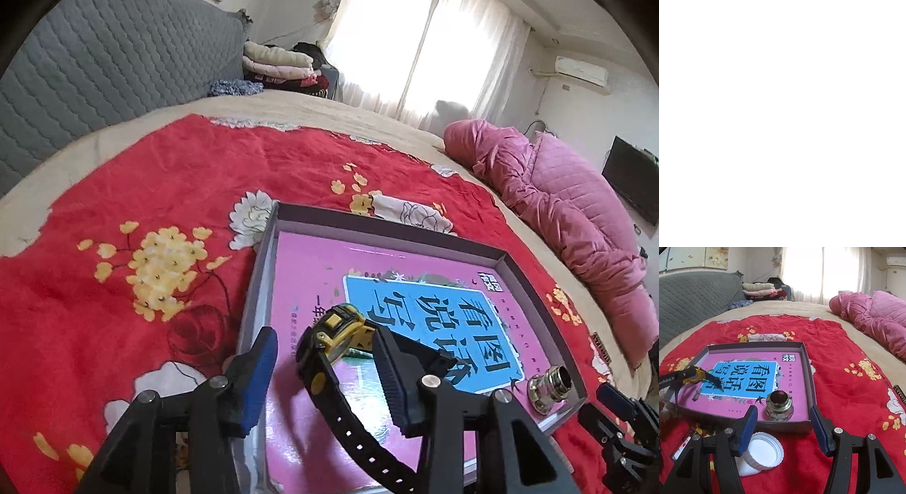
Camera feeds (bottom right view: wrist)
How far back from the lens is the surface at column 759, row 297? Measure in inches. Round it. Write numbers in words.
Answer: sixty-two inches
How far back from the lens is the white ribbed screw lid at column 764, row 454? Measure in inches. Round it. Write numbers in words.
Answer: four inches
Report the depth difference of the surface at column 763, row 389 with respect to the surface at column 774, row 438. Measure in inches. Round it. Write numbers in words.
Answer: three inches
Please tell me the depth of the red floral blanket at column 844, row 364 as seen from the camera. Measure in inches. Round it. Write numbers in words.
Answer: eleven inches
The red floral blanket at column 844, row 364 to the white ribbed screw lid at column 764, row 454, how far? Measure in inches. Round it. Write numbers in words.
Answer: eleven inches
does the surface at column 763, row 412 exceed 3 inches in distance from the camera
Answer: yes
